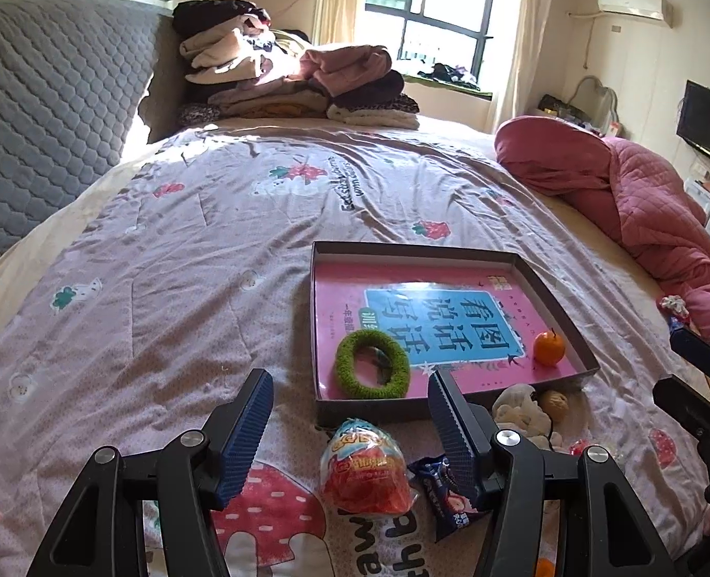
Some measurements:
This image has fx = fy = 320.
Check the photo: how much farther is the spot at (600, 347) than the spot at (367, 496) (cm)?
17.8
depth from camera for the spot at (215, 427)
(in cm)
7.9
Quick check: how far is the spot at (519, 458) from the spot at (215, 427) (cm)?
8.3
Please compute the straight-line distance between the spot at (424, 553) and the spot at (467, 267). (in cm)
36.6
